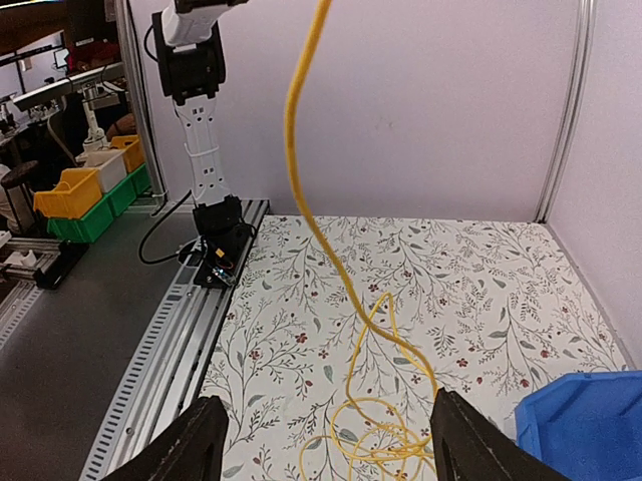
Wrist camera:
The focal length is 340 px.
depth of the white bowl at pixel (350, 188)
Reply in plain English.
I don't see the white bowl anywhere in the frame.
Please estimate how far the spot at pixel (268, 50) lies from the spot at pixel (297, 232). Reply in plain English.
It's about 0.401 metres.
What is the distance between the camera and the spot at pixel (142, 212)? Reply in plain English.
Somewhere near 0.838 metres.
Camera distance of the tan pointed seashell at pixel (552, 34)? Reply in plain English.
No tan pointed seashell in view, so I can't say.
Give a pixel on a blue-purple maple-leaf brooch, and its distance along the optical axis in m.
I can't tell, because I don't see any blue-purple maple-leaf brooch.
